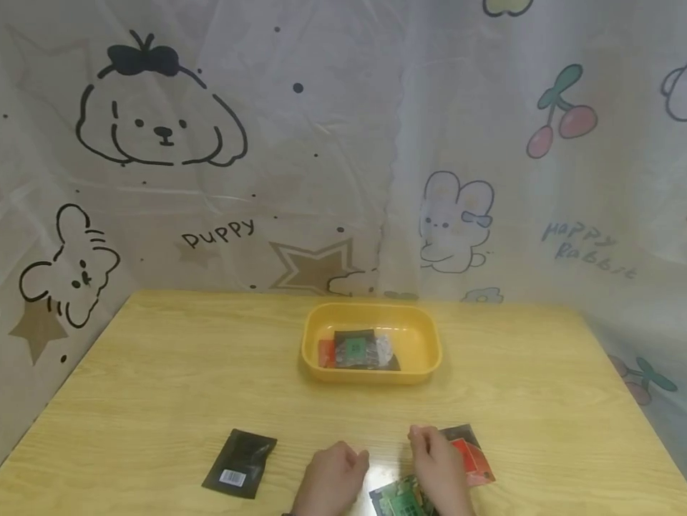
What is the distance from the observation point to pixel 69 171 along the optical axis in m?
0.575

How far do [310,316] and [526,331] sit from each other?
0.462m

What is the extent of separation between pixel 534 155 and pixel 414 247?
26.4 cm

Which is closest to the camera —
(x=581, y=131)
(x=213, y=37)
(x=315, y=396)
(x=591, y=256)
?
(x=213, y=37)

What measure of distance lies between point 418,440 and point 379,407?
137 millimetres

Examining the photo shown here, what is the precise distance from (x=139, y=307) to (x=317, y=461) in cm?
54.2

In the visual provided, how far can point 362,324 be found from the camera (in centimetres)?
70.6

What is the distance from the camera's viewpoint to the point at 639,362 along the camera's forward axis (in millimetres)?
695

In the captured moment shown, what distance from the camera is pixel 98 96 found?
0.481 m

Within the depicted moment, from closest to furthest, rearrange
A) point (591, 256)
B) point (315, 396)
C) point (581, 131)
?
point (581, 131), point (315, 396), point (591, 256)

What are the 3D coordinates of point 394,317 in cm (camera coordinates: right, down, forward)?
(10.4, 13.2, 71.3)

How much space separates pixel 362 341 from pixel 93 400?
475mm

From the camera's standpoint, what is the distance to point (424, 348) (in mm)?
682

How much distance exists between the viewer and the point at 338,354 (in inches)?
26.43

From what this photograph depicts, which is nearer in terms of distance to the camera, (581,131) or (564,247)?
(581,131)

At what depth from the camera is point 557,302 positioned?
783mm

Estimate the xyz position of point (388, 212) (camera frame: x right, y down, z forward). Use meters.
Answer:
(0.080, -0.088, 0.621)

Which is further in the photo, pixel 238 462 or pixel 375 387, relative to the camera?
pixel 375 387

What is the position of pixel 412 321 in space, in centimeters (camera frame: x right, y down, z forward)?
(13.8, 14.0, 70.7)

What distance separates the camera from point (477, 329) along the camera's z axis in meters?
0.744

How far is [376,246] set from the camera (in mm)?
686

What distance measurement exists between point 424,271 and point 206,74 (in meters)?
0.528

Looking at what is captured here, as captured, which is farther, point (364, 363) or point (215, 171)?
point (364, 363)
